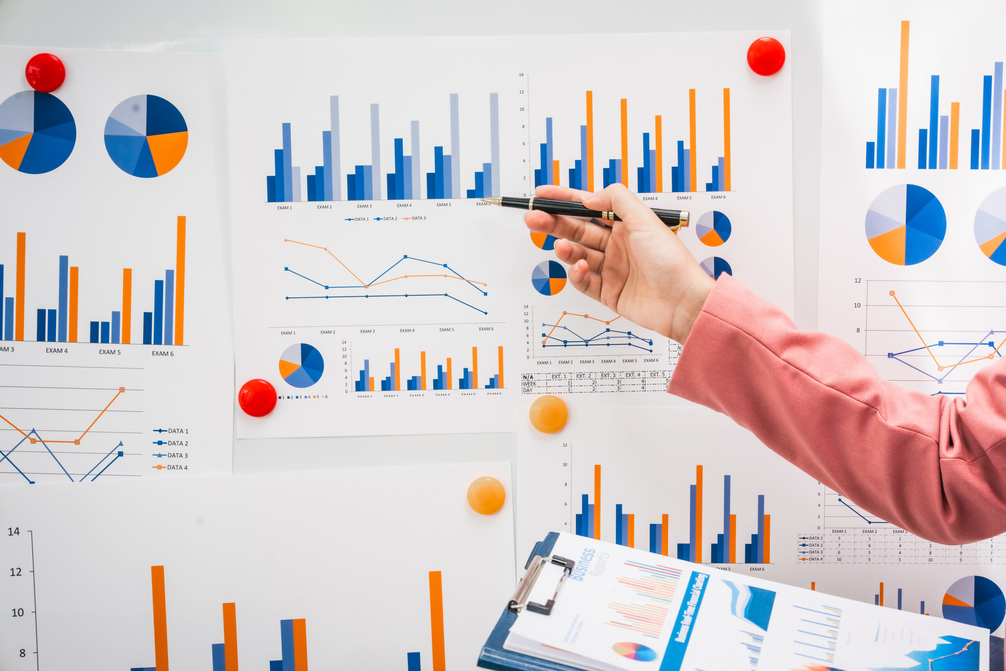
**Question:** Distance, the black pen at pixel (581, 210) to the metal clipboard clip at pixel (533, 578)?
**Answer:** 25.0 centimeters.

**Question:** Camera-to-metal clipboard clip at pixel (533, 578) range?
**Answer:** 44.2 centimeters.

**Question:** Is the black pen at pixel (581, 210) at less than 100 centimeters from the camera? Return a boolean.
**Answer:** True

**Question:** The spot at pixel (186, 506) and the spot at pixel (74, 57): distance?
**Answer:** 34.7 centimeters.

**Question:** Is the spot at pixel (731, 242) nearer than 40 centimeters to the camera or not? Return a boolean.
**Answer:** False

